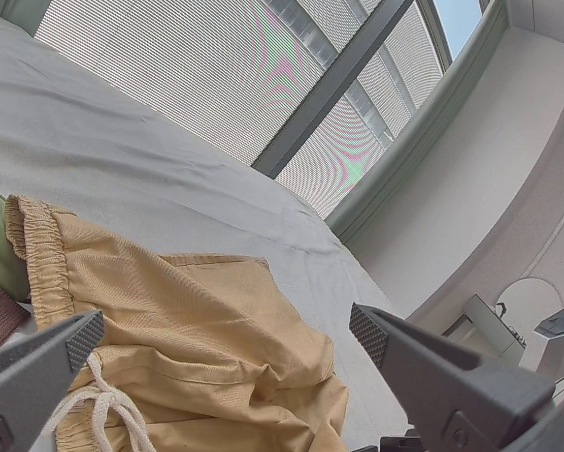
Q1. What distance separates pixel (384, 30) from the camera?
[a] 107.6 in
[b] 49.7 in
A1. [b] 49.7 in

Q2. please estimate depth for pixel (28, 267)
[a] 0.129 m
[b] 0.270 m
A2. [a] 0.129 m

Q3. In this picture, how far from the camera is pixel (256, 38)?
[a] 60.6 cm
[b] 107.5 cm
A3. [b] 107.5 cm

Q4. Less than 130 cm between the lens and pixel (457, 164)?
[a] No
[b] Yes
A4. [a] No

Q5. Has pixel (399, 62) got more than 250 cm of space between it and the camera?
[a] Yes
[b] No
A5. [b] No

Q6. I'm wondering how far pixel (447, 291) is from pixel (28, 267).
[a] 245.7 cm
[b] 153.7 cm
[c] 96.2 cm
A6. [a] 245.7 cm

